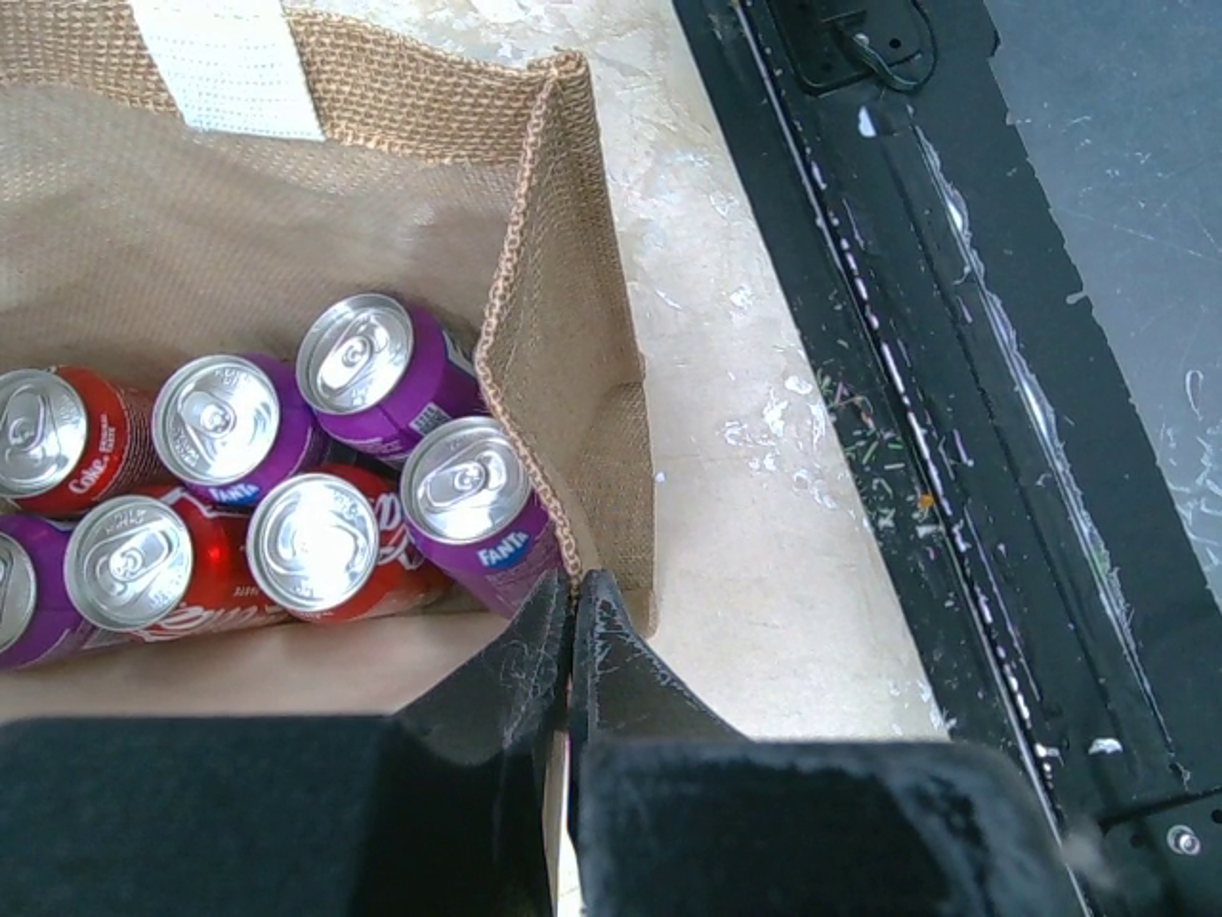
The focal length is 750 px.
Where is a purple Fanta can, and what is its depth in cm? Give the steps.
Location: (384, 373)
Edges: (338, 302), (423, 436)
Size in pixels = √((423 − 338)² + (436 − 302)²) = 159 px
Physical size ≈ 6.6 cm
Distance from the camera = focal length × physical size ÷ size in pixels = 750 × 6.6 ÷ 159 = 31.1 cm
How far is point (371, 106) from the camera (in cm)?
18.1
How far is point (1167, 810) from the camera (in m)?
0.362
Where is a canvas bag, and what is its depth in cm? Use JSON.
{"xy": [163, 243], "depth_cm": 28.2}
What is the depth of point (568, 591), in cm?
13.3
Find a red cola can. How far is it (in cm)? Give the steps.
Location: (155, 564)
Edges: (160, 486), (182, 636)
Size in pixels = √((182 − 160)² + (636 − 486)²) = 152 px
Physical size ≈ 6.3 cm
Distance from the camera = focal length × physical size ÷ size in pixels = 750 × 6.3 ÷ 152 = 31.1 cm
